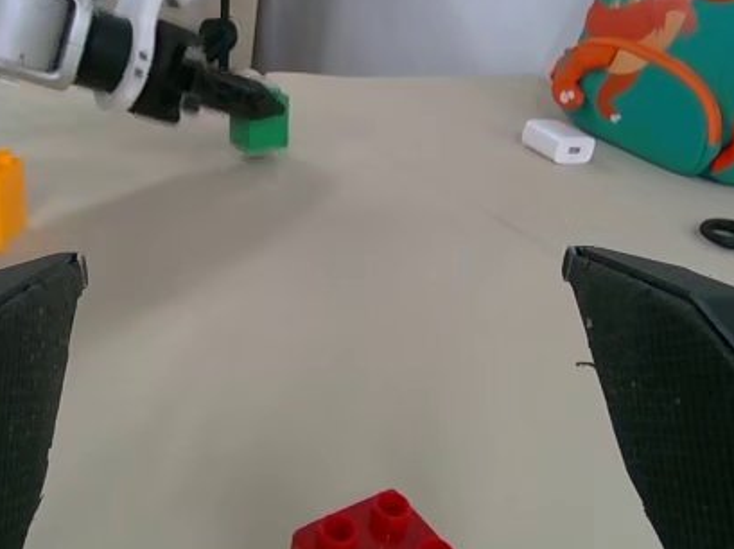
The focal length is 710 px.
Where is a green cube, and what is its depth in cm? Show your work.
Location: (253, 137)
Edge pixels: (230, 121), (288, 121)
Size in pixels = 288 − 230 = 58 px
Actual size ≈ 4.1 cm
Depth = focal length × actual size ÷ size in pixels = 710 × 4.1 ÷ 58 = 50.2 cm
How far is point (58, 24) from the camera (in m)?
0.386
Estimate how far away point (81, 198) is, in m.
0.417
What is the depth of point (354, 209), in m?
0.458
